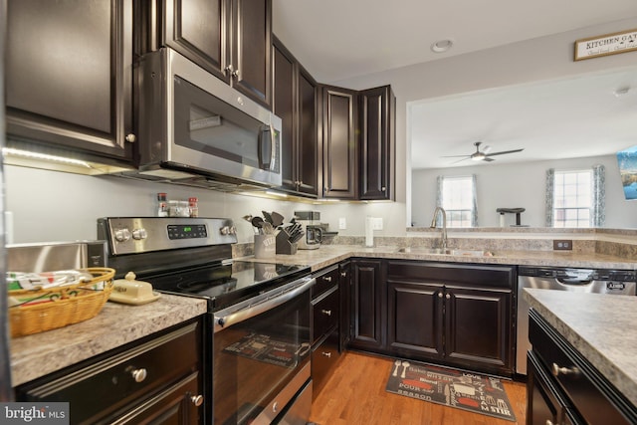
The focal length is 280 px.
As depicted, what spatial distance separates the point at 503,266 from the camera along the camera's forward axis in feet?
6.33

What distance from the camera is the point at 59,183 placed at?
1028mm

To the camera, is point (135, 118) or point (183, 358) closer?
point (183, 358)

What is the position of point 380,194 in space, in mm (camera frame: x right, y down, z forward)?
(560, -161, 2484)

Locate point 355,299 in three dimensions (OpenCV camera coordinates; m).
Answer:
(0.31, 0.71, 2.27)

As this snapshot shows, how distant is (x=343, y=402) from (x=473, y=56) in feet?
9.65

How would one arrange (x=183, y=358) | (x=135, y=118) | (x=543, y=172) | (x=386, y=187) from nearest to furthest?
(x=183, y=358), (x=135, y=118), (x=386, y=187), (x=543, y=172)

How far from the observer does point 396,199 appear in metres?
2.70

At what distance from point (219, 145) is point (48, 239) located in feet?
2.28

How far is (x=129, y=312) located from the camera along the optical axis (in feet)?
2.41

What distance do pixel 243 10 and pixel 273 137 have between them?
66 cm

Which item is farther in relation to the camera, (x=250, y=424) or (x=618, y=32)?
(x=618, y=32)

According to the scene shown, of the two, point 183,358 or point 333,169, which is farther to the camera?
point 333,169

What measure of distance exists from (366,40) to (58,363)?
102 inches

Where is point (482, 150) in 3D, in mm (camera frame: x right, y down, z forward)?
(3541, -1334, 5965)

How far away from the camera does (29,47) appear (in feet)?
2.41

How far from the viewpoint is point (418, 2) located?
1875mm

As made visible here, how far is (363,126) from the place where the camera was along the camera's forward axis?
2545 millimetres

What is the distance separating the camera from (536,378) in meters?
0.90

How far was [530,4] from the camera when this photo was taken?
190cm

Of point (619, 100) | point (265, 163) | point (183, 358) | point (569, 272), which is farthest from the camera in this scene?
point (619, 100)

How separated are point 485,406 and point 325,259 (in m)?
1.30

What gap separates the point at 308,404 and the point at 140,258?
116 cm
